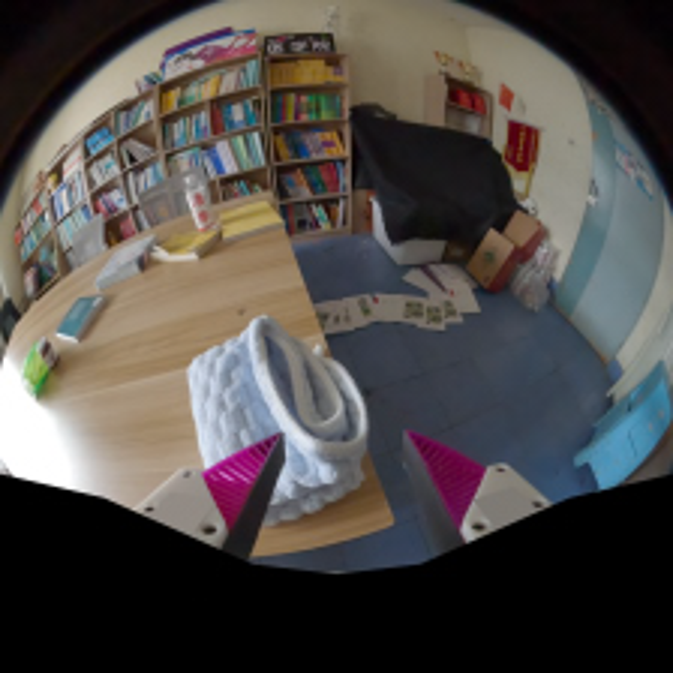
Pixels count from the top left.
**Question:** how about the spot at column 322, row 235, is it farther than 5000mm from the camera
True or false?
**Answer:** False

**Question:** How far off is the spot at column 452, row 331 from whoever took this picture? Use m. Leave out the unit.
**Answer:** 1.405

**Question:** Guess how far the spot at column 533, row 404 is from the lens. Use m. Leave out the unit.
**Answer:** 1.040

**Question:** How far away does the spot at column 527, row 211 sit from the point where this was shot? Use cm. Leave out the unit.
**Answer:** 153.6

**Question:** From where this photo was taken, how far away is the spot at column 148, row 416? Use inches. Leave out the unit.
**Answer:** 12.4

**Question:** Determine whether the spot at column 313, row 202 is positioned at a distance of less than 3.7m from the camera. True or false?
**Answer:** True

